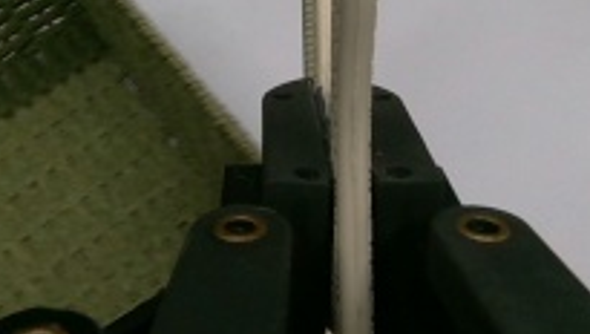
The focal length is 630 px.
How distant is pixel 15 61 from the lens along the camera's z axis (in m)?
0.40

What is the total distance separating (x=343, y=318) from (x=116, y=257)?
0.28 m

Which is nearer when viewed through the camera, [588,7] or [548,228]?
[548,228]

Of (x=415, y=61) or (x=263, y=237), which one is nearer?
(x=263, y=237)

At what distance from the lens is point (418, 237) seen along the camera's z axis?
89 mm

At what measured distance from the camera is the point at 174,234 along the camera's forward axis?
345 millimetres

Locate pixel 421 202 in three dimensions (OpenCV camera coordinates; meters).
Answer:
(0.018, 0.005, 0.089)

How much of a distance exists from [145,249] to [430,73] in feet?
0.66

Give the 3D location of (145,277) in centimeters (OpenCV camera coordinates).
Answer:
(-8.0, 5.9, 33.5)

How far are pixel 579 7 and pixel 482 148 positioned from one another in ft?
0.43

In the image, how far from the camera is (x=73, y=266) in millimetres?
339

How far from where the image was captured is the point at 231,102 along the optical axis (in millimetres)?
381

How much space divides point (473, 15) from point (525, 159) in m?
0.11

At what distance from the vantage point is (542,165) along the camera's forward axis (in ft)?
1.18

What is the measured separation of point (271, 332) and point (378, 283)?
32 mm

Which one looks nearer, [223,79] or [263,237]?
[263,237]

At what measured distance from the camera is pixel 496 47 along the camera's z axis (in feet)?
1.30

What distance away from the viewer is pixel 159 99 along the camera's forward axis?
0.34m

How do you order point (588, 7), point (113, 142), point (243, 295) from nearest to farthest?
point (243, 295) → point (113, 142) → point (588, 7)

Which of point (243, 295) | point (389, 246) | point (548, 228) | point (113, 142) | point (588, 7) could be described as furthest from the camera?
point (588, 7)

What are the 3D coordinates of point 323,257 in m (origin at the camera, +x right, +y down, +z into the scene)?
(0.004, 0.013, 0.088)

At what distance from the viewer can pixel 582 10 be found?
40.8 centimetres
